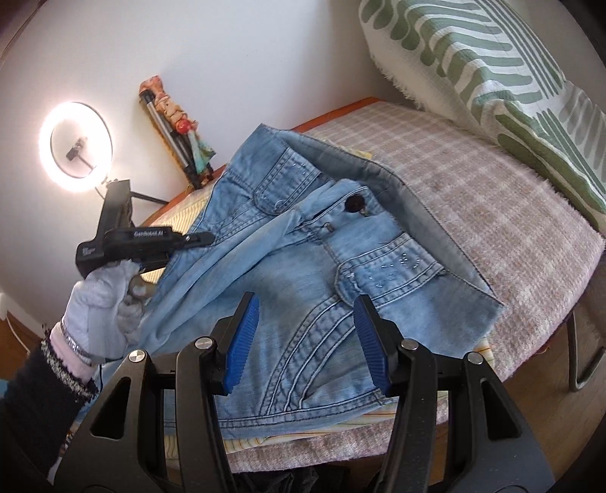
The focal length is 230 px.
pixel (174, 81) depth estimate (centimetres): 39.7
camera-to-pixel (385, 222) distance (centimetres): 23.5
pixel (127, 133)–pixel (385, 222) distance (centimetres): 65.3
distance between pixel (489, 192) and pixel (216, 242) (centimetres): 36.7
